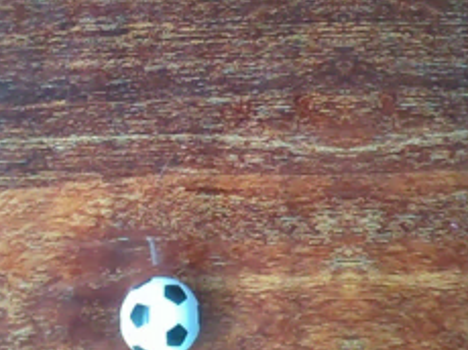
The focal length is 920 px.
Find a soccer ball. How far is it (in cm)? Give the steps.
Position in the image: (159, 306)
Opposite edges: (121, 318), (198, 318)
Apparent size = 198 - 121 = 77 px
Actual size ~ 3.3 cm
Depth = focal length * actual size / apparent size = 920 * 3.3 / 77 = 39.4 cm
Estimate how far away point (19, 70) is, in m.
0.423
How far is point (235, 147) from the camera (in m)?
0.425
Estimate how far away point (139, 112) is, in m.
0.424
